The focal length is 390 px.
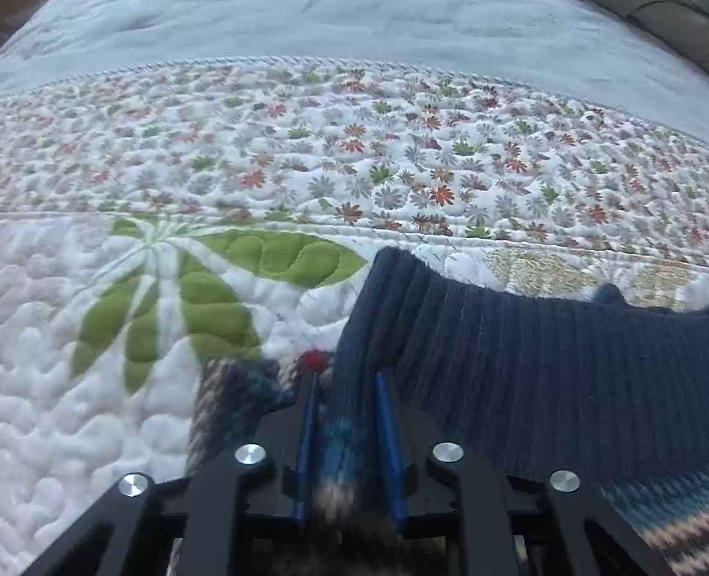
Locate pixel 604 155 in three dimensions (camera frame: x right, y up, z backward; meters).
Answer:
(0.180, 0.094, -0.222)

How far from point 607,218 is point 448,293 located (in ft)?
0.43

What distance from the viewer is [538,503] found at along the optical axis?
6.8 centimetres

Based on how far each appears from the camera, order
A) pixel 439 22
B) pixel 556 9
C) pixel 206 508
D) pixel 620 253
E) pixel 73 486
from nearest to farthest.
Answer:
pixel 206 508, pixel 73 486, pixel 620 253, pixel 439 22, pixel 556 9

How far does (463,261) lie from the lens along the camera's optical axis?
6.95 inches

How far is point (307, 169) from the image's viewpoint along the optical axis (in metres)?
0.20

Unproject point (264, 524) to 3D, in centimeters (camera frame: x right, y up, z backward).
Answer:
(-1.8, -4.7, -6.5)

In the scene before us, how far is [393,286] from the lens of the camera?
14.9 centimetres

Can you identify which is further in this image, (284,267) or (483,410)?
(284,267)

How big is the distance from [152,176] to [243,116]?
0.07 m

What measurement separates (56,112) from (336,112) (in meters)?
0.23

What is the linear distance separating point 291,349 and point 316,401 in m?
0.05

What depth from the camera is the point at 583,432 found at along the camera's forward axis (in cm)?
12.6

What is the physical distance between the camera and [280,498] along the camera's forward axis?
6.9 centimetres

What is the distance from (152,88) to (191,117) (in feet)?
0.20

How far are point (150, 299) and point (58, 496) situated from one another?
102 millimetres

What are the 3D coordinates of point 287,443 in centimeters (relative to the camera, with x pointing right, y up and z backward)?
(-1.6, -3.7, -8.6)

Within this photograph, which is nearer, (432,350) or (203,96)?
(432,350)

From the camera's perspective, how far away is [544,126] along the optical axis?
23.1 cm

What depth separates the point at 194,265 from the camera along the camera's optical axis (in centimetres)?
16.4

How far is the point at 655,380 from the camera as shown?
0.13 metres

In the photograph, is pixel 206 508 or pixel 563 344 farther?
pixel 563 344

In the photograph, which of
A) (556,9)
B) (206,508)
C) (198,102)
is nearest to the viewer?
(206,508)
